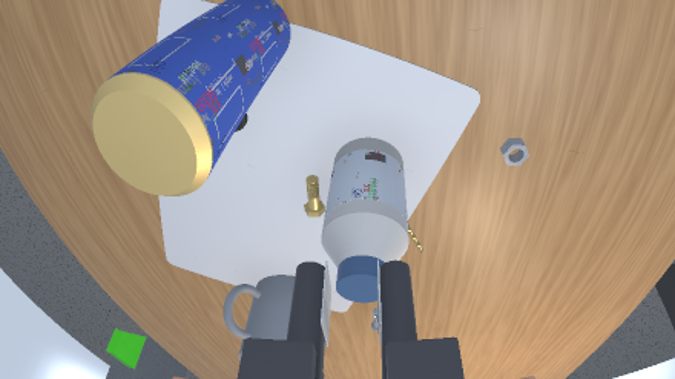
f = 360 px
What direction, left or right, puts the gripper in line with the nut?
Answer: right
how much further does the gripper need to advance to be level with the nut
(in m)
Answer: 0.131
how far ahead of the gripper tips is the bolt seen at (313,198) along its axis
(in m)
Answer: 0.129
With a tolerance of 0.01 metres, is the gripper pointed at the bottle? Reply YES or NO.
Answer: NO
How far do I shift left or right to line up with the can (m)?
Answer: left 0.051
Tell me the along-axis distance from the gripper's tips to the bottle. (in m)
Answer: 0.060
